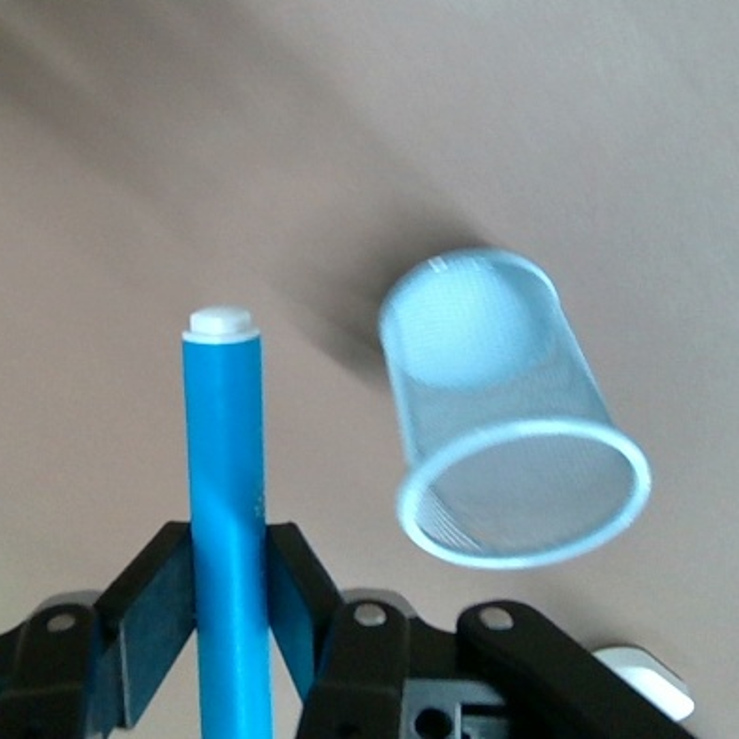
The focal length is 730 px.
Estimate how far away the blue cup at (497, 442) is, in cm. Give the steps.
Real span: about 12.7 cm
Edges: (408, 275), (560, 559)
Span in the image = sqrt((560 - 408)^2 + (559 - 275)^2) = 322 px
Depth = focal length * real span / span in the image = 730 * 12.7 / 322 = 28.8 cm
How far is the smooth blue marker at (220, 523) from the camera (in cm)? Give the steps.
Real span: about 1.4 cm
Edges: (192, 524), (264, 522)
Span in the image = sqrt((264 - 192)^2 + (524 - 522)^2) = 72 px
Depth = focal length * real span / span in the image = 730 * 1.4 / 72 = 14.2 cm
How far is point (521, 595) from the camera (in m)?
0.479
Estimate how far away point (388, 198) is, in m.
0.290
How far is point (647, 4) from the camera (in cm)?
24.4
